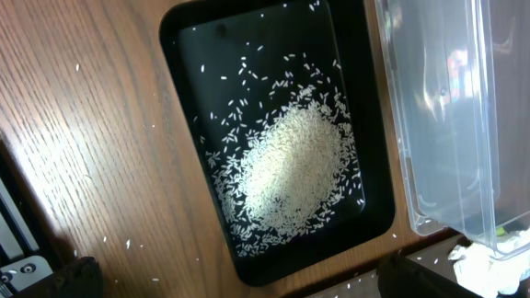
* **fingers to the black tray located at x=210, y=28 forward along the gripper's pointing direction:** 23.6 cm
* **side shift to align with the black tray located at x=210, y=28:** left 2.6 cm
